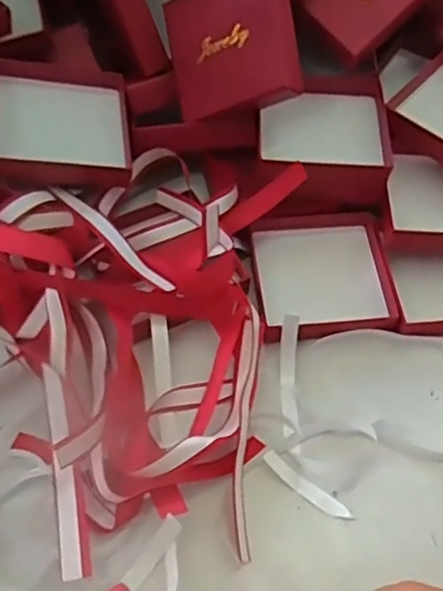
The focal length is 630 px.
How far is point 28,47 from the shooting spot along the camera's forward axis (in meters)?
0.472

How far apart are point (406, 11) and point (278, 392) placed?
0.297 meters

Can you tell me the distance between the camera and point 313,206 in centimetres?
47.2

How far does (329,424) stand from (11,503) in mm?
195

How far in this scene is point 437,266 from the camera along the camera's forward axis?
45.3 cm

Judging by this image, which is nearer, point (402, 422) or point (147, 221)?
point (402, 422)

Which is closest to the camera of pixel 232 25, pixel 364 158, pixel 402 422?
pixel 402 422

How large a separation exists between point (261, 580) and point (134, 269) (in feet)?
0.658

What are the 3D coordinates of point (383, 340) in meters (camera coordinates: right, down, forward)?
(0.110, 0.031, 0.426)

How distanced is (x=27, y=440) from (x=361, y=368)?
0.217 m

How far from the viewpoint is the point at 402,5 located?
1.526ft

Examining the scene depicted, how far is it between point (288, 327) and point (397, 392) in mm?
83

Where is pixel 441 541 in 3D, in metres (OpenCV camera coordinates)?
(0.127, 0.142, 0.357)

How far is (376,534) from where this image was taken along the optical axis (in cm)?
35.8

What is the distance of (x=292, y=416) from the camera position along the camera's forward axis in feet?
1.300

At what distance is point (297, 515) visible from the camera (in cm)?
36.3

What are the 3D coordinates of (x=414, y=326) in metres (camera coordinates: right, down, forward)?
(0.129, 0.021, 0.420)

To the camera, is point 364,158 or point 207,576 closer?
point 207,576

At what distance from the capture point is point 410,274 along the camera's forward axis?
1.439ft

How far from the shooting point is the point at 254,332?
40.1 cm

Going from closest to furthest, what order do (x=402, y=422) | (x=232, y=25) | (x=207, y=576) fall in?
1. (x=207, y=576)
2. (x=402, y=422)
3. (x=232, y=25)

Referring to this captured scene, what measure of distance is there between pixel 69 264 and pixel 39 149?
0.292ft

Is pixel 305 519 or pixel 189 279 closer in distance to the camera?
pixel 305 519
